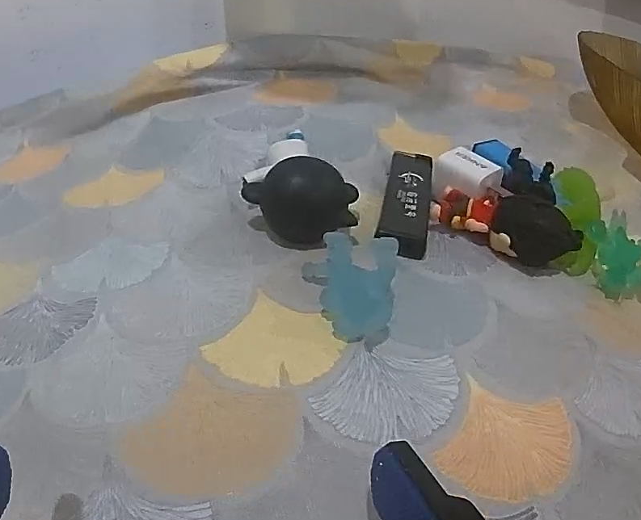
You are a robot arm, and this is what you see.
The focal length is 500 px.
Say how far pixel (130, 299) is from pixel (138, 71).
A: 0.326 meters
B: 0.197 meters
C: 0.119 meters

B

Say how far pixel (330, 147) is from pixel (250, 182).
A: 0.042 meters
B: 0.123 meters
C: 0.072 meters
D: 0.024 meters

C

Say how far pixel (423, 421) is from pixel (390, 347).
A: 0.034 meters
B: 0.014 meters
C: 0.022 meters
D: 0.051 meters

A

